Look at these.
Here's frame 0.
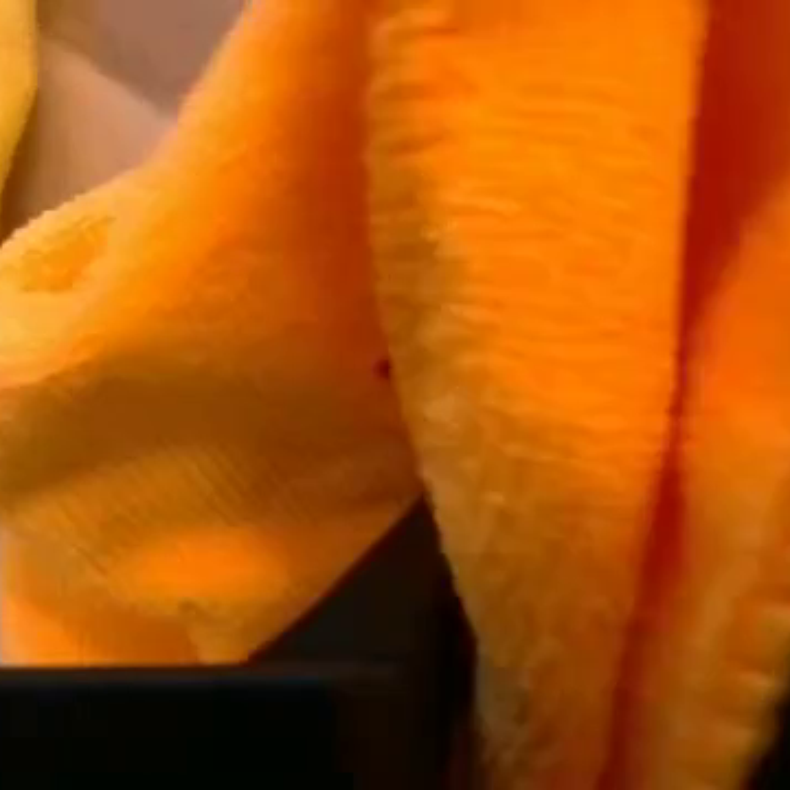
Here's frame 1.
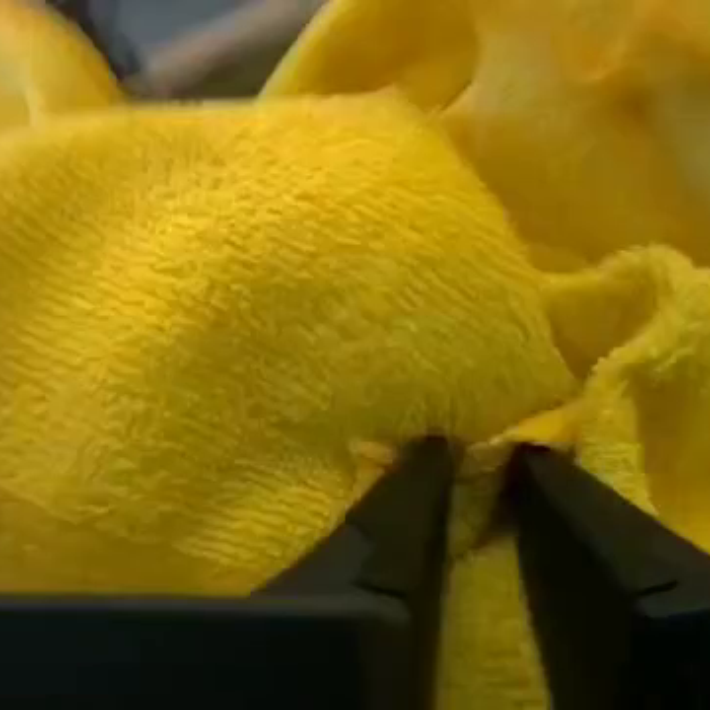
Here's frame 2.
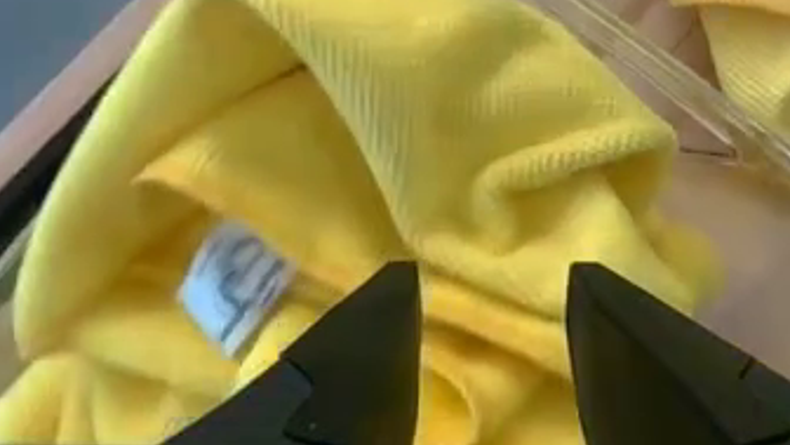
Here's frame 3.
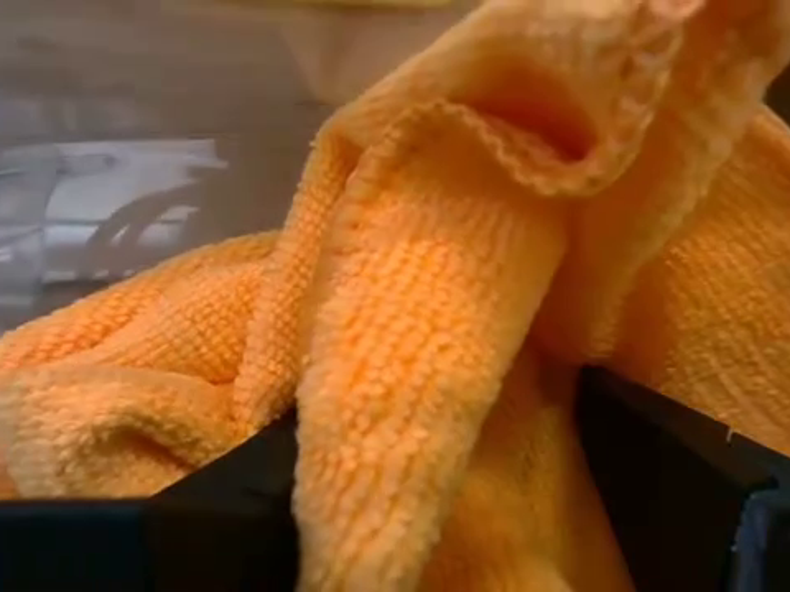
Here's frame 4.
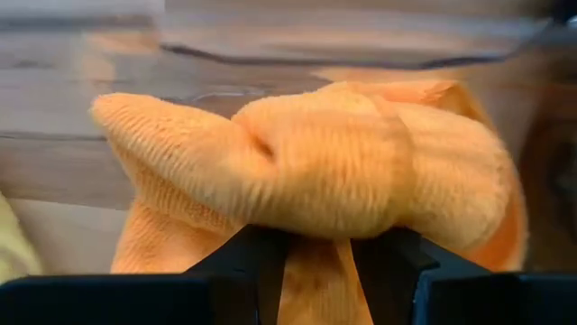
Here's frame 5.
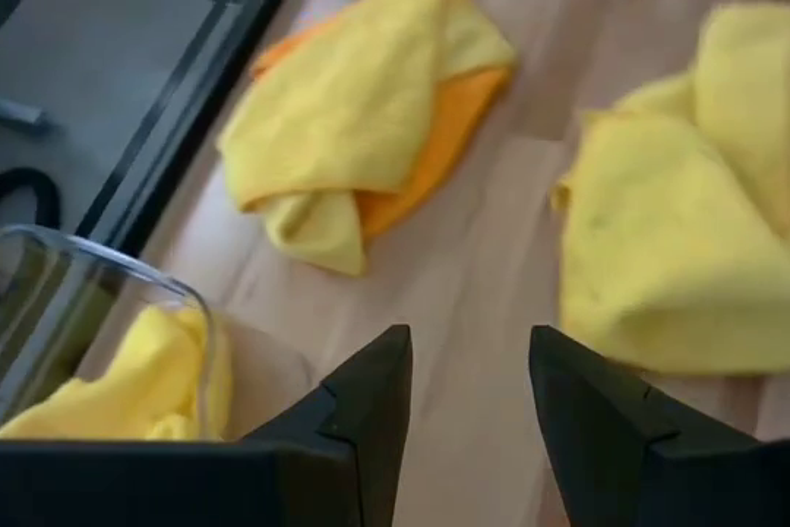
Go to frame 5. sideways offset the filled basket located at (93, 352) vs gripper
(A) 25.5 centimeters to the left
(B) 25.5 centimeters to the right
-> (A)
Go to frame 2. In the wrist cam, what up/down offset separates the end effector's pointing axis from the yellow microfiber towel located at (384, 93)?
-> 1.6 centimeters up
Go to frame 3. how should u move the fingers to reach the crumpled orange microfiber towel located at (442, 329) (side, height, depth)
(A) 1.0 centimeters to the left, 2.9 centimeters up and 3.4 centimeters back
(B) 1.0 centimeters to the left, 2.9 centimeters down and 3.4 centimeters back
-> (A)
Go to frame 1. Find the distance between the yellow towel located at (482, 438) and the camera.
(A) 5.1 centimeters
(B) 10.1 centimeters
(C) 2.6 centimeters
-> (B)
